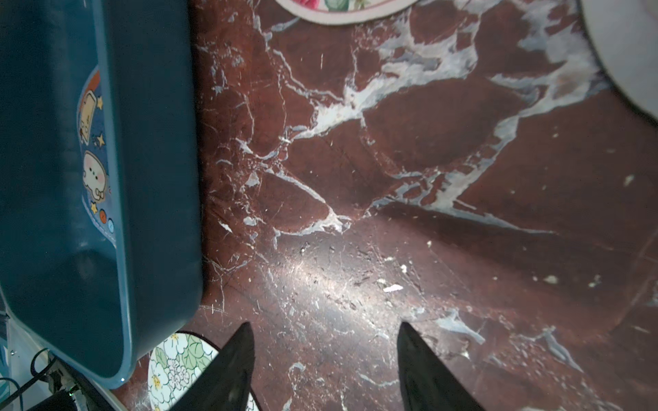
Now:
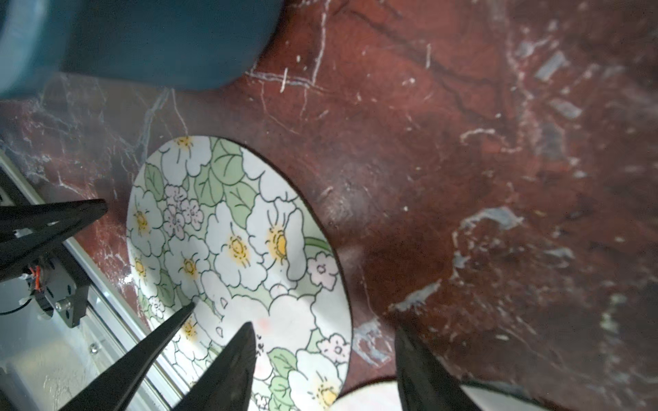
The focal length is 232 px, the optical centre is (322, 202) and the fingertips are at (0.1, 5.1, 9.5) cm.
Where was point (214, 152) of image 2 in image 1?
[188, 342]
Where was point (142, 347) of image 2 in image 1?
out of view
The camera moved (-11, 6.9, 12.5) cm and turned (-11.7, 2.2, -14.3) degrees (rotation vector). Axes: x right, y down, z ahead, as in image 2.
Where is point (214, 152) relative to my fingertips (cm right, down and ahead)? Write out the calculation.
Match in image 1: (188, 342)
Lens distortion: small, but non-square pixels can throw off triangulation
Depth by eye ≈ 12.3 cm
Right of the camera ≈ -5.8 cm
Down from the camera ≈ -2.5 cm
From the fingertips = (right, down, depth) - fingertips = (-5.8, -2.5, 12.3) - (0.1, 5.1, 9.5) = (-5.9, -7.6, 2.8) cm
If I closed now, would that point be between the fingertips? no
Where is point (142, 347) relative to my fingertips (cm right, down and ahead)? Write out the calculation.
Match in image 1: out of view, so can't triangulate
Depth by eye ≈ 11.8 cm
Right of the camera ≈ -9.2 cm
Down from the camera ≈ 7.0 cm
From the fingertips = (right, down, depth) - fingertips = (-9.2, 7.0, 11.8) - (0.1, 5.1, 9.5) = (-9.3, 1.9, 2.3) cm
If I closed now, would that point be between the fingertips? no
